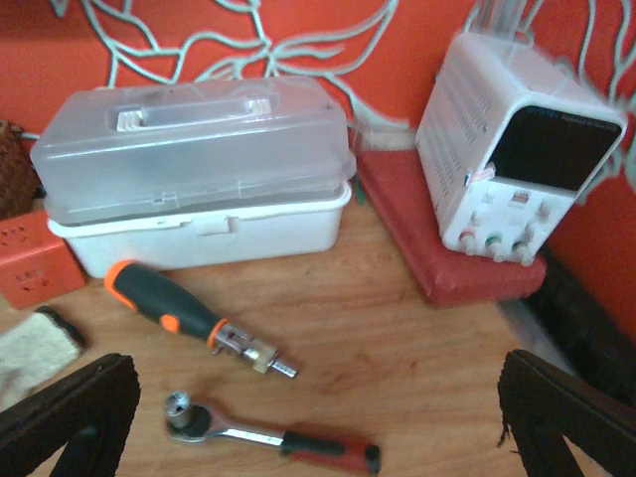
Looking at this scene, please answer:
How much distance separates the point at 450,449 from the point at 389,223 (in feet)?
0.725

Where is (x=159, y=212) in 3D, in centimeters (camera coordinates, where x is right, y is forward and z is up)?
(-13.3, 33.0, 2.1)

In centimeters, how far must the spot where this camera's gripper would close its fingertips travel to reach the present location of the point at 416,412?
23.5

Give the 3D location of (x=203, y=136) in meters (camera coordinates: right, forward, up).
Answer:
(-0.089, 0.306, 0.079)

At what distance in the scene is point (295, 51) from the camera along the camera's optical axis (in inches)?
17.53

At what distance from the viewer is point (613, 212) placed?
0.344m

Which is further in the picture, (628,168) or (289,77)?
(289,77)

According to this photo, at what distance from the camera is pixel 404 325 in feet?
1.151

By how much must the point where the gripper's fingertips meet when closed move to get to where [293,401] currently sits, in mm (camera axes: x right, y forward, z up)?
(-17, 199, -94)

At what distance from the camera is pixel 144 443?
26.8 cm

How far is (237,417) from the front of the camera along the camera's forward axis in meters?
0.284

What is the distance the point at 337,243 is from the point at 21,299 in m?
0.300

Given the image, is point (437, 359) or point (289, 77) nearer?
point (437, 359)

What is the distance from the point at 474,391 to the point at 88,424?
30.0cm

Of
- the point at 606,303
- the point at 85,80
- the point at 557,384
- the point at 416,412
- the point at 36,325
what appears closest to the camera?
the point at 557,384

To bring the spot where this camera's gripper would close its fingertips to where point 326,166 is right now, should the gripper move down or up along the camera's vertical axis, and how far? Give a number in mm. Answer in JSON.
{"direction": "up", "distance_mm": 95}

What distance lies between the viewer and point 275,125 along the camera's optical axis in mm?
316

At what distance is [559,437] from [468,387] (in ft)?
0.835

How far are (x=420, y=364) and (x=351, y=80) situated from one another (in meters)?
0.342

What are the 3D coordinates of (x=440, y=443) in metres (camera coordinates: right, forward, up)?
(0.091, 0.277, -0.150)

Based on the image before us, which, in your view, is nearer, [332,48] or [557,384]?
[557,384]

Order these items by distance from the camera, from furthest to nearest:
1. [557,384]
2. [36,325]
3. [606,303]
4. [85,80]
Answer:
[85,80]
[606,303]
[36,325]
[557,384]

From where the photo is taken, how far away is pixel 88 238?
12.88 inches

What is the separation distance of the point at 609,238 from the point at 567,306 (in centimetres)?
7.2

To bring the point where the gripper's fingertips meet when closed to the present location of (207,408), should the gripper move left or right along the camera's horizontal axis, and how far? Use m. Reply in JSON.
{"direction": "left", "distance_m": 0.078}

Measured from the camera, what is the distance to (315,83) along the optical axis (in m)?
0.389

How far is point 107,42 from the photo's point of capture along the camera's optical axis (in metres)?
0.404
